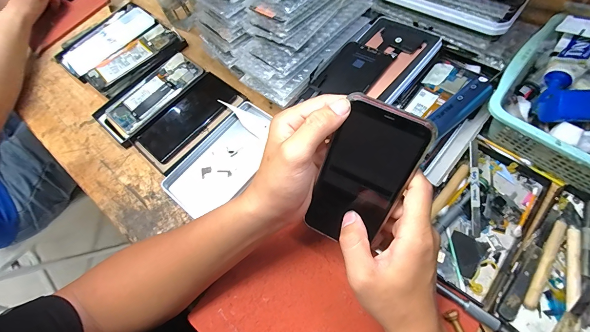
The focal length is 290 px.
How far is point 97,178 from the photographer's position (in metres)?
0.44

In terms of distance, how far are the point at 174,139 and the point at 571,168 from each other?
508mm

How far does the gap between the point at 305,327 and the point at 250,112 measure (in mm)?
313

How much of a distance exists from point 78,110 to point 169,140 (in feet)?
0.68

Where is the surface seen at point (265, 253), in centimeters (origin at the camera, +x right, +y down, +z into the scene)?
(-3.7, 10.6, 35.2)

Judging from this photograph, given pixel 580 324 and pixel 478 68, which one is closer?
pixel 580 324

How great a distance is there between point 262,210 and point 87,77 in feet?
1.55

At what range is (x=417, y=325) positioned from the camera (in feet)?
0.77

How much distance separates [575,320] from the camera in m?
0.28

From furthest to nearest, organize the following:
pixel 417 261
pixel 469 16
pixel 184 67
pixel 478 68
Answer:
pixel 184 67, pixel 478 68, pixel 469 16, pixel 417 261

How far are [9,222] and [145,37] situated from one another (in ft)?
1.58

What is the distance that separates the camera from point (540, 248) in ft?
1.00

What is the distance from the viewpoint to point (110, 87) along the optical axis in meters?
0.49

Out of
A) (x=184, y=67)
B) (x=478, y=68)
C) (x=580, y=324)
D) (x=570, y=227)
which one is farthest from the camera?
(x=184, y=67)

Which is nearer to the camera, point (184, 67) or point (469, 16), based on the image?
point (469, 16)

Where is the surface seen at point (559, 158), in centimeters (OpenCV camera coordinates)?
(29.3, -0.8, 31.9)

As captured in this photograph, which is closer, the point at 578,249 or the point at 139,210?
the point at 578,249

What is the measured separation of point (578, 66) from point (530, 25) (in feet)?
0.34

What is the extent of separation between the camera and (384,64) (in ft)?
1.27

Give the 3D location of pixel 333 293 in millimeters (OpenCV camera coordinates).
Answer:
(43, 144, 327)

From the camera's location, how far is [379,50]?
39.8 cm

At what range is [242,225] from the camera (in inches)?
10.42

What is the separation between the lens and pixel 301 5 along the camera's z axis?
34.3 centimetres
